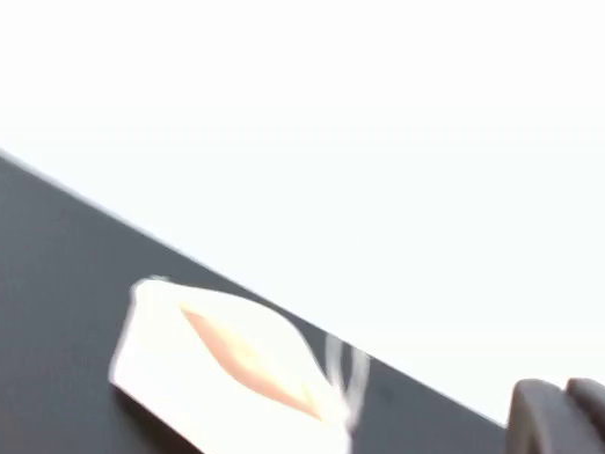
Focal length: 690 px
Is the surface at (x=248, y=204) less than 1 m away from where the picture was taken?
yes
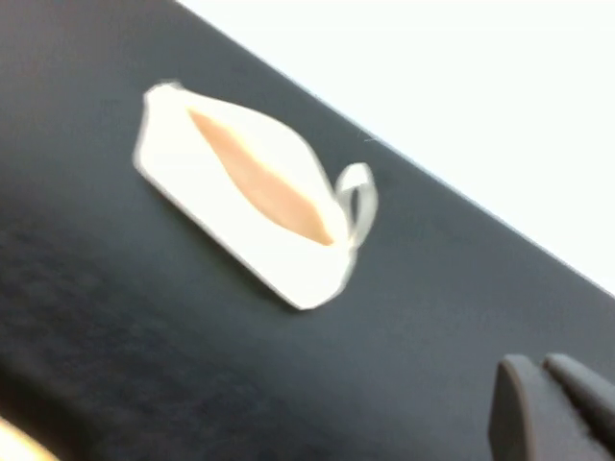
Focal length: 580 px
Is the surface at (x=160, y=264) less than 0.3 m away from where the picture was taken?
no
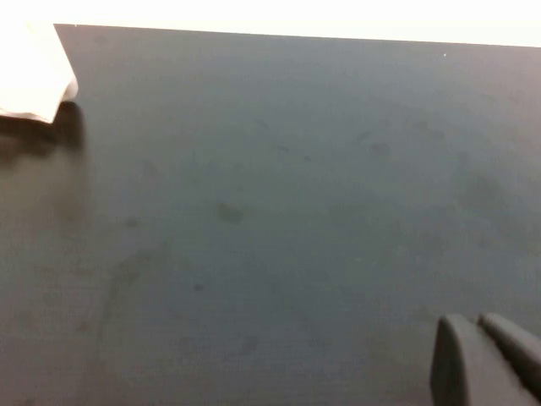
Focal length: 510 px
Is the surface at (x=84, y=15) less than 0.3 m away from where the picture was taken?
no
